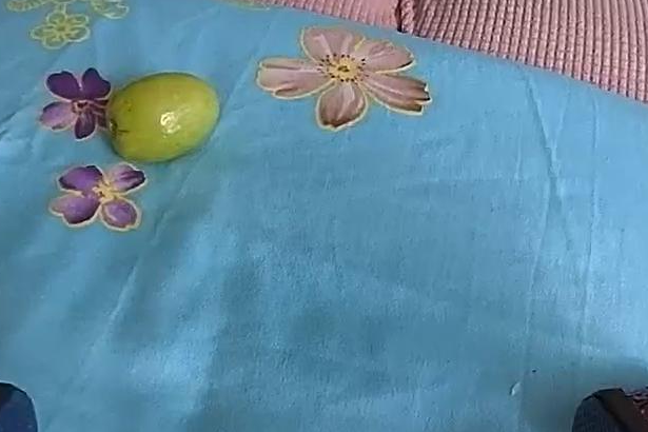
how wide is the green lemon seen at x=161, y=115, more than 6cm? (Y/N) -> N
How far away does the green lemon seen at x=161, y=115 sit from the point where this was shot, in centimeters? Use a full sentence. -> The estimated depth of the green lemon seen at x=161, y=115 from the camera is 27.0cm.
